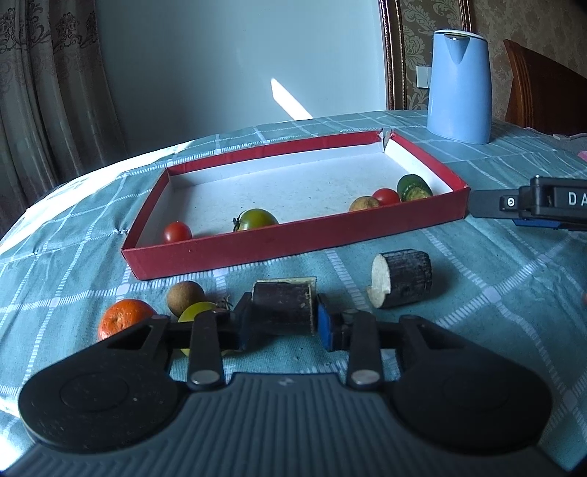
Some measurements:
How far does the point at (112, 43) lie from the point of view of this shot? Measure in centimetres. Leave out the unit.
83.5

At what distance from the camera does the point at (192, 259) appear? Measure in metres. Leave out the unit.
0.201

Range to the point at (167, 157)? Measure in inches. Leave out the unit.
19.7

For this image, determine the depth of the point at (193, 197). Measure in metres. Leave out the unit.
0.323

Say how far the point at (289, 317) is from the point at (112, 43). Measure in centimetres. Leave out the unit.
139.3

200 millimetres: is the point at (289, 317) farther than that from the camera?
No.

